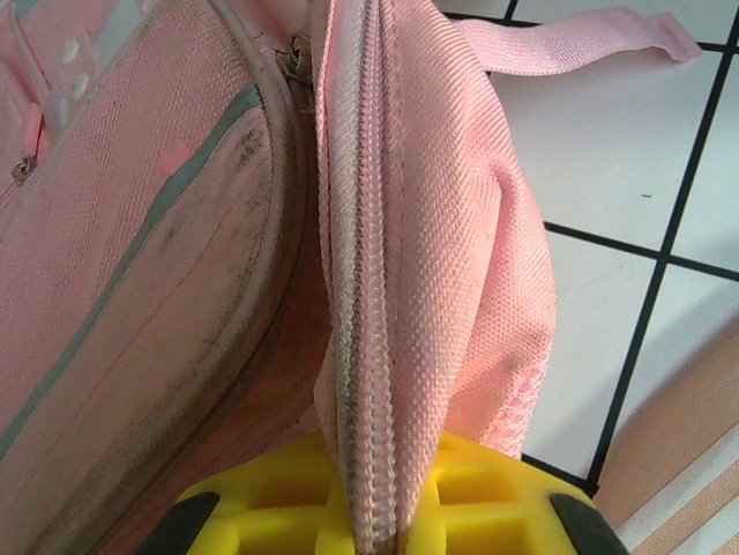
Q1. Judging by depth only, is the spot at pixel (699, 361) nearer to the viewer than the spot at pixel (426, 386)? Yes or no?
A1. No

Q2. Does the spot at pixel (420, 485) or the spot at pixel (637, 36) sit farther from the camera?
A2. spot at pixel (637, 36)

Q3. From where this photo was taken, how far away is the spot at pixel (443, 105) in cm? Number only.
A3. 8.0

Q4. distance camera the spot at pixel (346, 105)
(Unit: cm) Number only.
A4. 7.8

